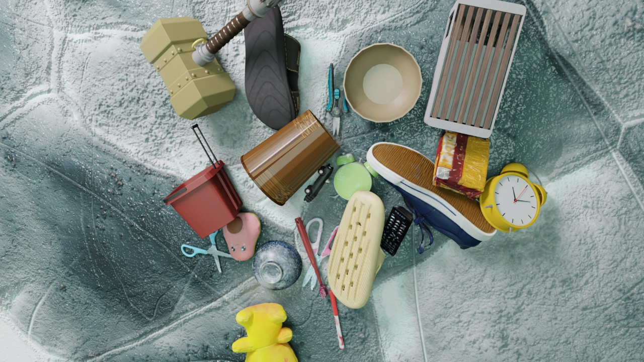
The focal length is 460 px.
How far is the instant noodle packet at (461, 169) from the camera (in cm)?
89.7
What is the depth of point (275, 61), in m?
0.90
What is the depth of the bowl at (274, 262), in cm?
101.6
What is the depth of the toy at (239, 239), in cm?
101.9
